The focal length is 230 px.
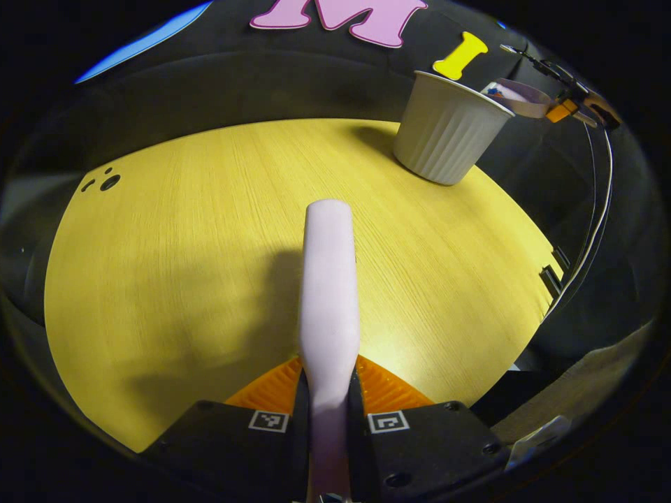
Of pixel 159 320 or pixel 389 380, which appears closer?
pixel 389 380

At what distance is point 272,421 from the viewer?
59mm

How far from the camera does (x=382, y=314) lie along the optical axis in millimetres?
226

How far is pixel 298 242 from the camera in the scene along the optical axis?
0.257m

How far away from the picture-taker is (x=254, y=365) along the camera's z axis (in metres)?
0.170

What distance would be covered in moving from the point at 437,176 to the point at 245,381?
0.470 m

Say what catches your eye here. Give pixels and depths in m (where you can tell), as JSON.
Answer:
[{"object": "tilted dustpan", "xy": [519, 98]}, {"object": "yellow wooden desktop", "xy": [179, 237], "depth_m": 0.225}, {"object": "bin", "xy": [444, 129], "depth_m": 0.297}, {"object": "cable", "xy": [610, 177]}, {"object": "lilac broom", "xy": [329, 294], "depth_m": 0.118}]

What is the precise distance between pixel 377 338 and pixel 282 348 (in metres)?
0.095

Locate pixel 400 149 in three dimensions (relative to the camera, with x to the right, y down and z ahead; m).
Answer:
(0.134, -0.233, 0.396)

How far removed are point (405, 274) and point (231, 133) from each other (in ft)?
1.491

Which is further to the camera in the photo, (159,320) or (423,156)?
(423,156)

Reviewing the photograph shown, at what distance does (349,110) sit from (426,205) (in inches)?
14.80

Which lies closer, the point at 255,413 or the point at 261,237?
the point at 255,413

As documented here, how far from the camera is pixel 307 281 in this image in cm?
12.4

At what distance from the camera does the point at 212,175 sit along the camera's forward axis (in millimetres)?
294

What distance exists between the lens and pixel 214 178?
29.2 cm

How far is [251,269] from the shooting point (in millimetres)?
224

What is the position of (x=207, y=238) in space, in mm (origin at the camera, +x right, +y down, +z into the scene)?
(-151, -18, 233)
